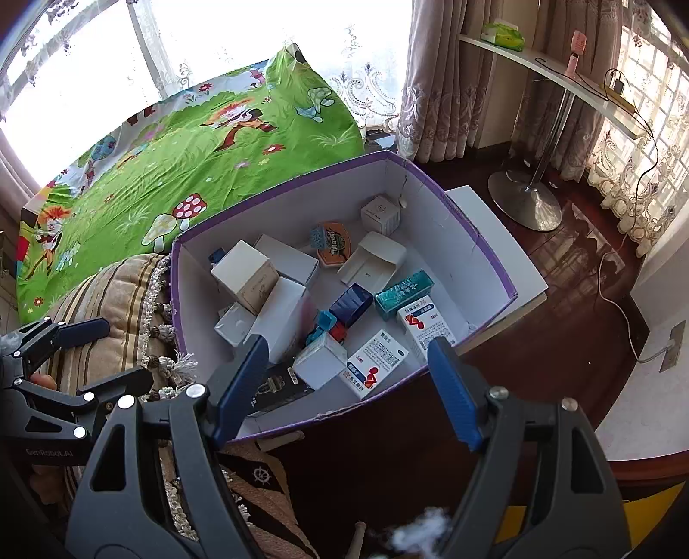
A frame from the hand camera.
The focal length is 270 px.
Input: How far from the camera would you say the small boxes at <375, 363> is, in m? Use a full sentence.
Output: From where the picture was taken, the small boxes at <375, 363> is about 0.256 meters away.
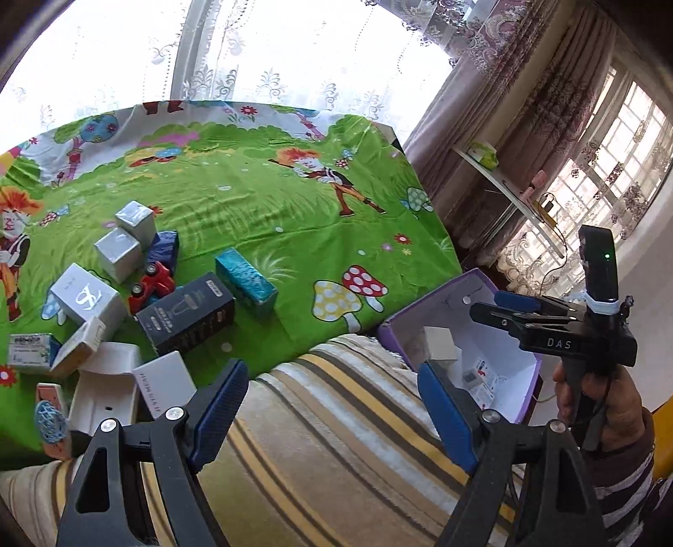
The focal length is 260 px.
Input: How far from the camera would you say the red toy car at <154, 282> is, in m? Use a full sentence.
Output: From where the picture was taken, the red toy car at <154, 282> is about 0.198 meters away.
